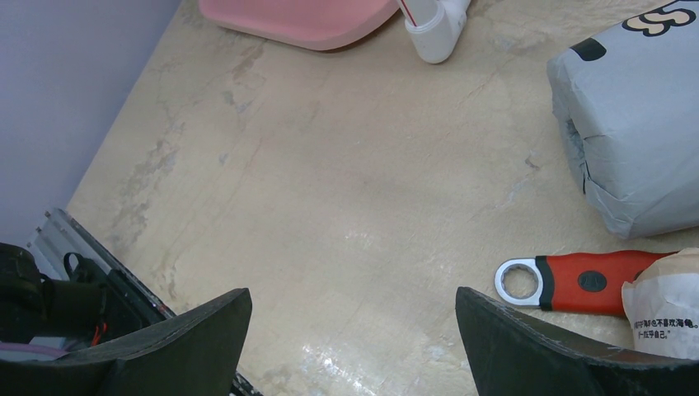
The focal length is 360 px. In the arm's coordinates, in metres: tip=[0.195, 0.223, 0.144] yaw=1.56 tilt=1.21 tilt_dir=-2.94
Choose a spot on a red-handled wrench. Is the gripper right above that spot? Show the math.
Red-handled wrench: at (581, 278)
Spot straight below the gripper: (445, 319)
Offset right in the picture ≈ 0.089 m
Offset up in the picture ≈ 0.017 m
Picture right, in the arm's axes = (cos(yaw), sin(yaw)) = (cos(1.56), sin(1.56)) = (0.011, 1.000)
Picture up, in the arm's axes = (-sin(yaw), cos(yaw)) = (-1.000, 0.011)
Move = offset right × picture right + offset up × picture up = 0.089 × (0.011, 1.000) + 0.017 × (-1.000, 0.011) = (-0.016, 0.089) m
Goal = tip + move = (0.195, 0.223) + (-0.016, 0.089) = (0.179, 0.312) m
Length of the move = √((-0.016)² + 0.089²) = 0.090 m
Lined up (within 0.02 m)? 0.090 ≥ 0.02, so no
